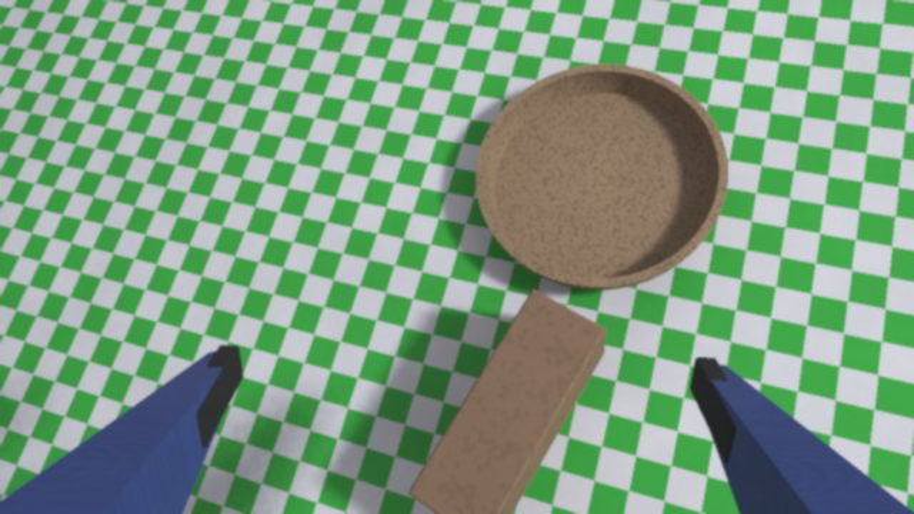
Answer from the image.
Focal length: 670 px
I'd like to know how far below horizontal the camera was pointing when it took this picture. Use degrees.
68°
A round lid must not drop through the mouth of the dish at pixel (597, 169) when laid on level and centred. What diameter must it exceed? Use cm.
10.6 centimetres
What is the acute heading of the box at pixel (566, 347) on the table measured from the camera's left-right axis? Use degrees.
57°
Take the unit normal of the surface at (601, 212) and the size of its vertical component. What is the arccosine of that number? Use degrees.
0°
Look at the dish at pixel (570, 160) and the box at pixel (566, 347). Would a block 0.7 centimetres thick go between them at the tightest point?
Yes
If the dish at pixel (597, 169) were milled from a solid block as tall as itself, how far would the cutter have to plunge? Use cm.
1.4 centimetres
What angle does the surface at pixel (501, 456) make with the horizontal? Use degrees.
0°
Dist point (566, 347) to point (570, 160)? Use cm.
11.1 centimetres
